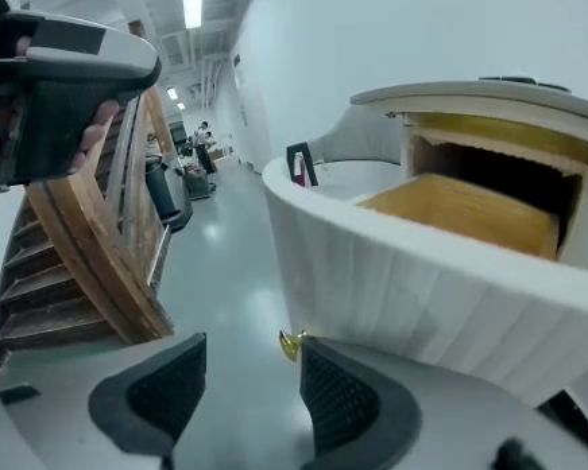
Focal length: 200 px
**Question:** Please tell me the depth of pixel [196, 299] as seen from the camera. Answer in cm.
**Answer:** The depth is 97.2 cm.

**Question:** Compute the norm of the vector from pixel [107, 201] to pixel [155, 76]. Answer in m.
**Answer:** Close to 0.862 m.

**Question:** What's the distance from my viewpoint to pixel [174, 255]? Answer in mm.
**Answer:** That's 1363 mm.

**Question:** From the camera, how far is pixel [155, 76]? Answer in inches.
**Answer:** Depth: 3.6 in.

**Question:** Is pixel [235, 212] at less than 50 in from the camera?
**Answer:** Nope

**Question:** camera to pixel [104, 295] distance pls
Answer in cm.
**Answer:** The camera is 46.8 cm from pixel [104, 295].

